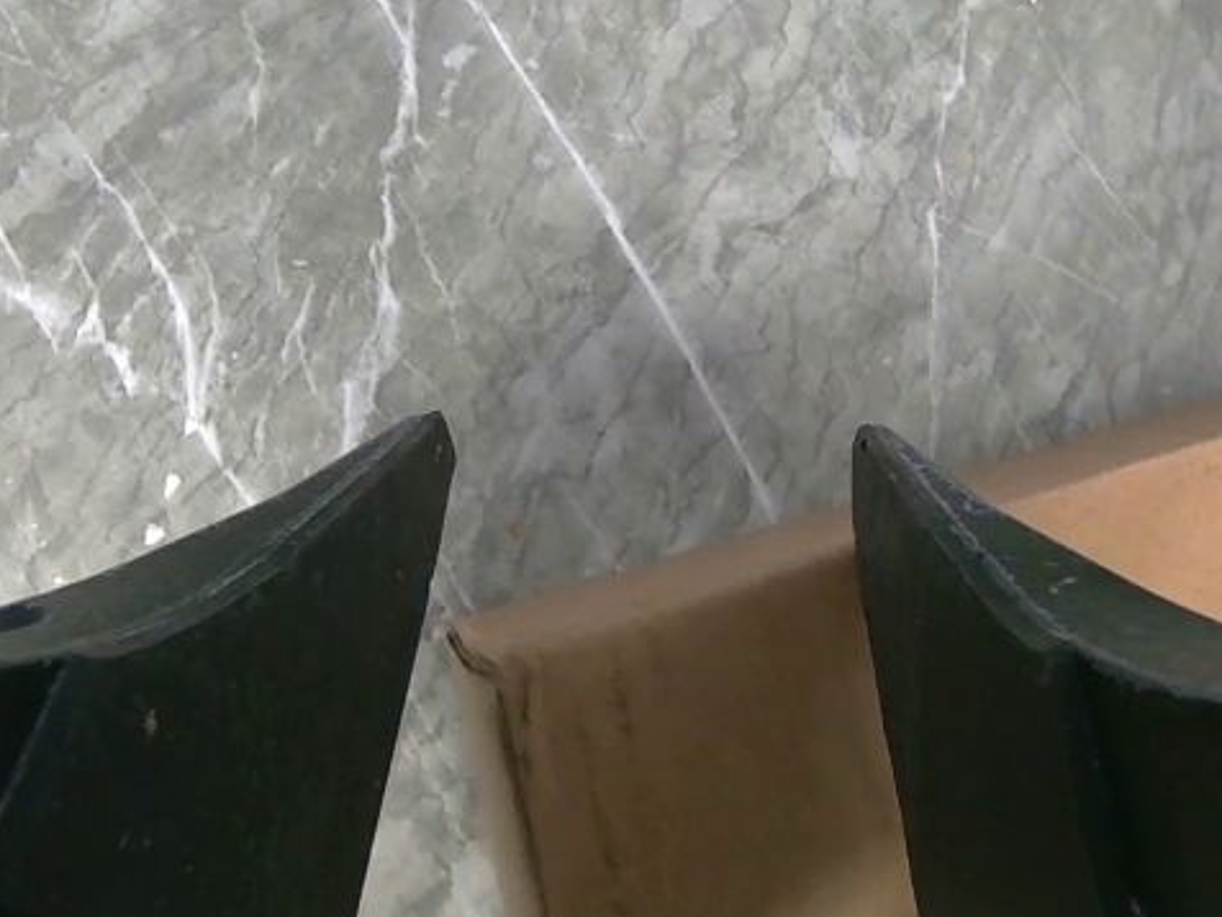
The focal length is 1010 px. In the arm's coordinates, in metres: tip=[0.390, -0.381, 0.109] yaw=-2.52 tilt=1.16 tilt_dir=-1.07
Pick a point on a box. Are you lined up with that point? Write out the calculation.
Box: pixel (673, 723)
Spot straight below the gripper: (556, 500)
Gap right in the image ≈ 0.003 m
Gap up in the image ≈ -0.038 m
Image right, in the arm's axes = (cos(yaw), sin(yaw)) = (cos(-2.52), sin(-2.52)) = (-0.813, -0.582)
Image up, in the arm's axes = (-sin(yaw), cos(yaw)) = (0.582, -0.813)
Move = gap right * image right + gap up * image up = 0.003 * (-0.813, -0.582) + (-0.038) * (0.582, -0.813) = (-0.025, 0.029) m
New position = tip + move = (0.390, -0.381) + (-0.025, 0.029) = (0.365, -0.352) m
Distance to move = sqrt((-0.025)^2 + 0.029^2) = 0.038 m
Lined up (within 0.02 m)? 0.038 >= 0.02, so no
